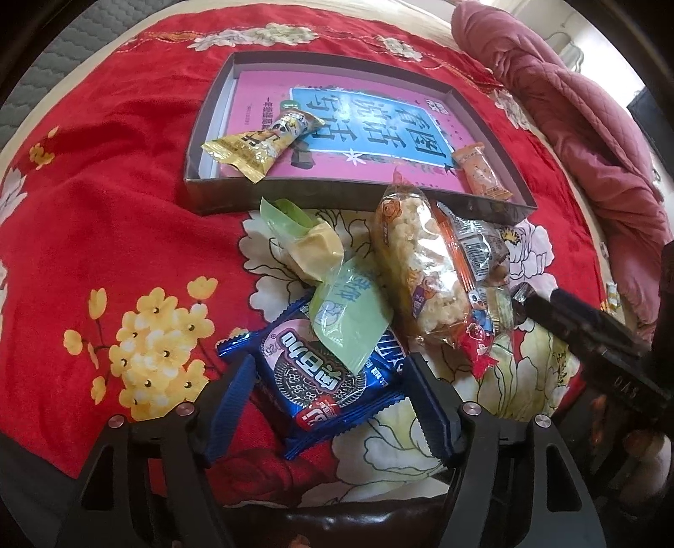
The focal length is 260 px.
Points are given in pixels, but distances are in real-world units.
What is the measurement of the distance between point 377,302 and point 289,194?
8.1 cm

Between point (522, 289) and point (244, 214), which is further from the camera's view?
point (522, 289)

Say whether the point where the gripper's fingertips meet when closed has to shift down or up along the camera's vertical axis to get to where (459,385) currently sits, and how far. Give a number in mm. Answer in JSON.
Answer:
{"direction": "down", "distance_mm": 28}

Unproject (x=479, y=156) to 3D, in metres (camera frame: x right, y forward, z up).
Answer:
(0.143, 0.198, 0.128)

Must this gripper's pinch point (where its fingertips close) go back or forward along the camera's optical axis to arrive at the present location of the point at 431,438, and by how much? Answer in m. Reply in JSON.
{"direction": "back", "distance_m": 0.056}

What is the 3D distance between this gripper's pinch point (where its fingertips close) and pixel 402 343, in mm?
42

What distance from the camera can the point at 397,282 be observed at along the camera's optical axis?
0.460ft

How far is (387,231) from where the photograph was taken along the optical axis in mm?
138

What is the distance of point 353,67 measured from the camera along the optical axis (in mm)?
235

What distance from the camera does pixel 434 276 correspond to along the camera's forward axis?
126 mm

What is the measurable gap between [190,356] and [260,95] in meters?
0.245

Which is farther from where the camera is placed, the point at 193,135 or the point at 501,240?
the point at 501,240

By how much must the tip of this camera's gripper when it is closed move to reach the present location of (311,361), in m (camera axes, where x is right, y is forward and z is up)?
(-0.009, -0.021, 0.003)

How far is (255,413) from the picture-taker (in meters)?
0.113

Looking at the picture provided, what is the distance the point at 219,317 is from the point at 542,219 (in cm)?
35.5

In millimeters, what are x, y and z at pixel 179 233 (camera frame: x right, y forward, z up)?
(-89, 130, 32)

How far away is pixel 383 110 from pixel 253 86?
142mm

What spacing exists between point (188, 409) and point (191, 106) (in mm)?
243

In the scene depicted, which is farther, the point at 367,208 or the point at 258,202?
the point at 367,208

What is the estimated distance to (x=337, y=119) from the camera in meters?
0.206

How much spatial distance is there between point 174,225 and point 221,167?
0.191ft

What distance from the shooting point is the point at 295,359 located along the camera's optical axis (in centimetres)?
10.9

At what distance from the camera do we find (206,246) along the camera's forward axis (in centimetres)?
13.5

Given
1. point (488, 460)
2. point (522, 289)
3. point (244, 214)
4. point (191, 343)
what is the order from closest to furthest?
point (488, 460), point (191, 343), point (244, 214), point (522, 289)

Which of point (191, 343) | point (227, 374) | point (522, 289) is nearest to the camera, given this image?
point (227, 374)

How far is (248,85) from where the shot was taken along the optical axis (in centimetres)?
20.4

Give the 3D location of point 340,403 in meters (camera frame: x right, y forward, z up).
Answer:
(0.003, 0.102, -0.048)
